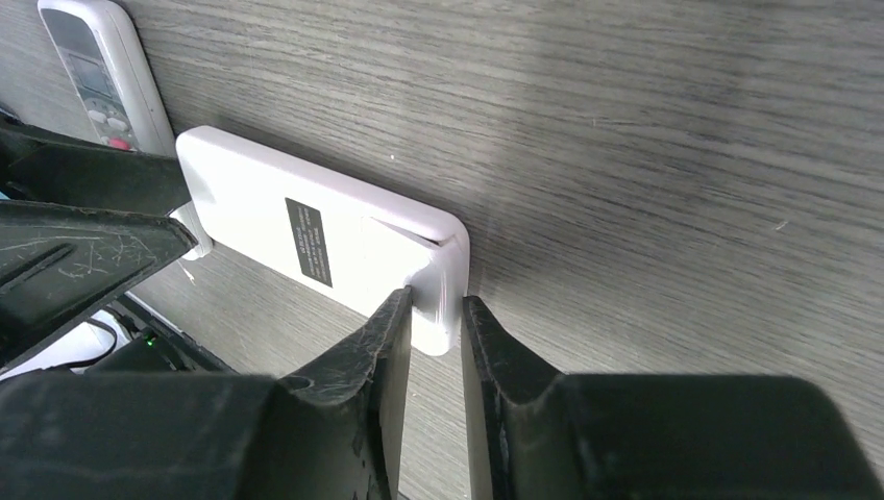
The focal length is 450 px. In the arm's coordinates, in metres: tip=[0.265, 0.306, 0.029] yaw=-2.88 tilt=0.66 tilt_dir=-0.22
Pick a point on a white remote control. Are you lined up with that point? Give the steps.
White remote control: pixel (90, 28)
Spot straight below the gripper: (435, 302)
Offset right in the picture: about -0.170 m
Offset up in the picture: about 0.070 m
Picture right, in the arm's axes = (cos(yaw), sin(yaw)) = (cos(-2.88), sin(-2.88)) = (-0.966, -0.259)
Picture up, in the arm's axes = (-sin(yaw), cos(yaw)) = (0.259, -0.966)
Move = offset right * picture right + offset up * picture up = -0.170 * (-0.966, -0.259) + 0.070 * (0.259, -0.966) = (0.182, -0.024) m
Target = tip + move = (0.265, 0.306) + (0.182, -0.024) = (0.447, 0.282) m
Distance to move = sqrt(0.182^2 + (-0.024)^2) = 0.184 m
Lined up (within 0.02 m)? 0.184 >= 0.02, so no
